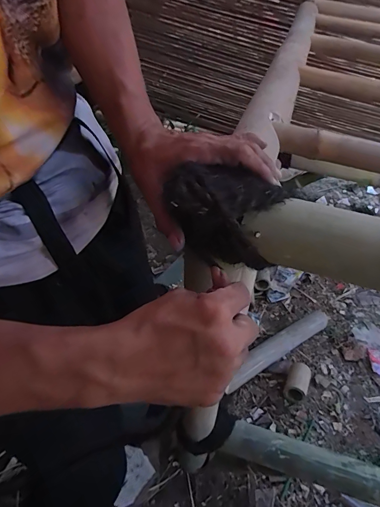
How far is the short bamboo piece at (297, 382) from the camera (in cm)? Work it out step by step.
Opposite edges: (302, 362), (292, 402)
Actual span ~ 12.9 cm
Span in pixels = sqrt((302 - 292)**2 + (402 - 362)**2) = 41 px
Focal length ~ 350 px
Depth = focal length * actual span / span in pixels = 350 * 12.9 / 41 = 110.1 cm
